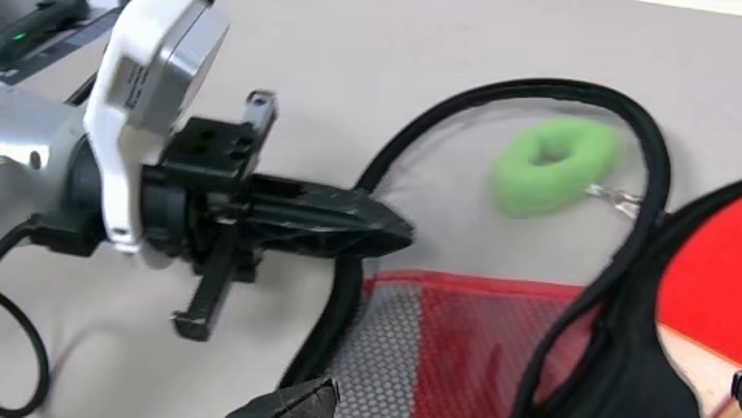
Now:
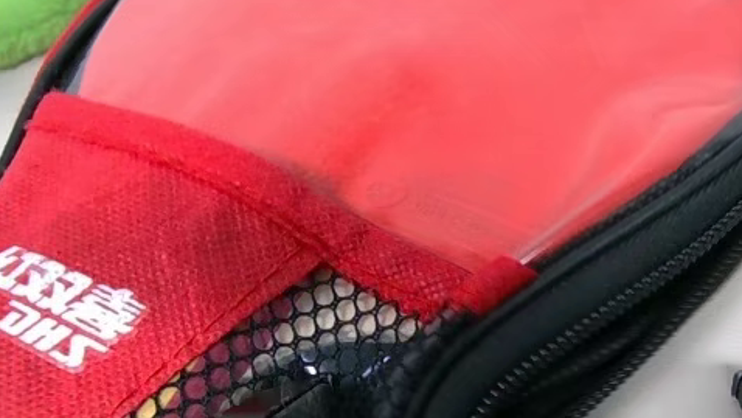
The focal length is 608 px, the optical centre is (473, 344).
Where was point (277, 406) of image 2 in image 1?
on the gripper
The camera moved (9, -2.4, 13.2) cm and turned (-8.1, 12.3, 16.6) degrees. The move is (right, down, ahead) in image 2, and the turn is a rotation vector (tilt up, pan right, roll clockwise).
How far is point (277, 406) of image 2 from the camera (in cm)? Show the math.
Match in image 1: it moves with the camera, so can't triangulate
Estimated depth ≈ 7.9 cm
